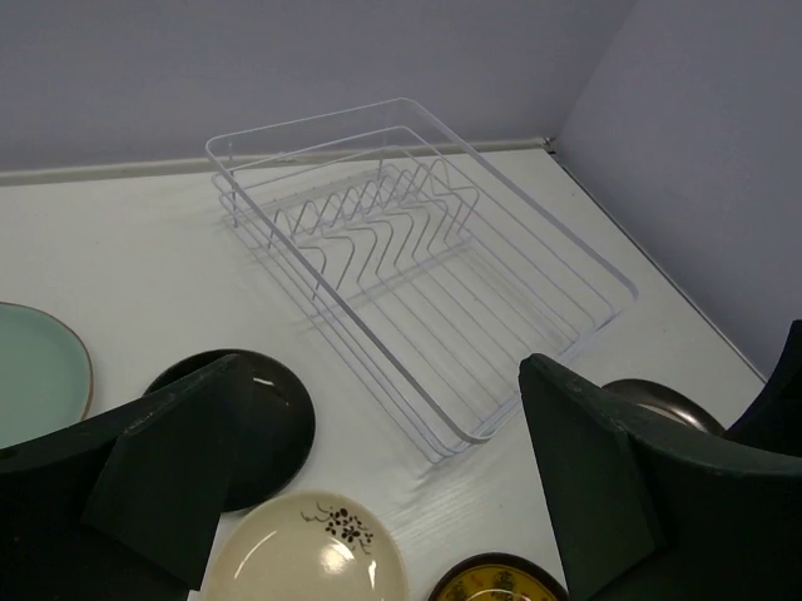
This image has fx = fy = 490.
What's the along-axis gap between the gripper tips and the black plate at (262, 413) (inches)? about 4.9in
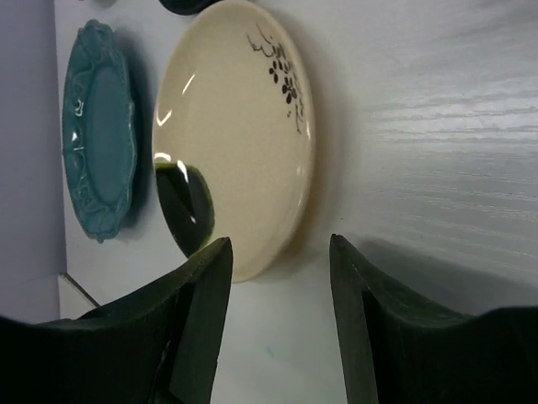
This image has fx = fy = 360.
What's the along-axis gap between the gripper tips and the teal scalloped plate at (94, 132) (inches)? about 8.6in
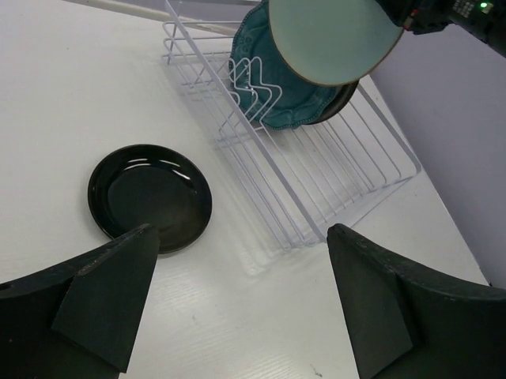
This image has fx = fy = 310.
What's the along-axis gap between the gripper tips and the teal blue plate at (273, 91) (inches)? about 14.2in
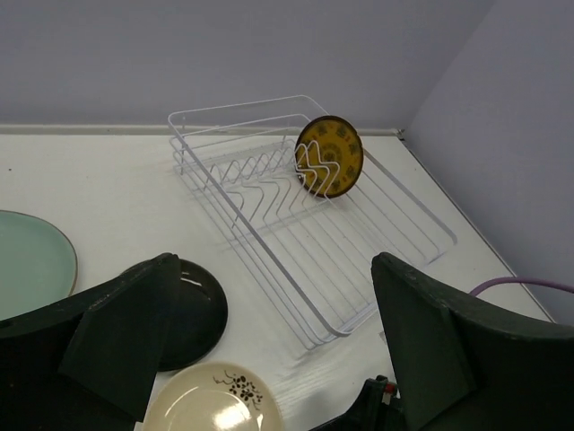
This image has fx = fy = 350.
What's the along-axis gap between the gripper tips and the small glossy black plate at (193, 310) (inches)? about 4.5in
